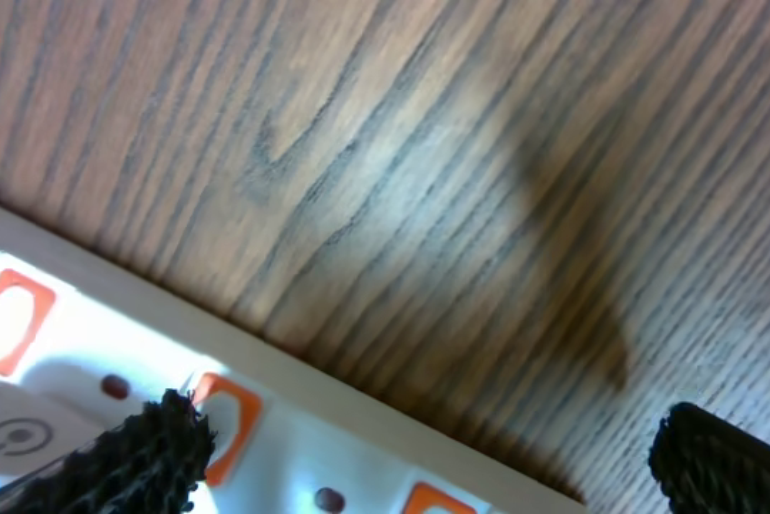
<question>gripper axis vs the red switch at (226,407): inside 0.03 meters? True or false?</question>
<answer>False.</answer>
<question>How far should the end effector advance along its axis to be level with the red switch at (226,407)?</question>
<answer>0.3 inches forward.</answer>
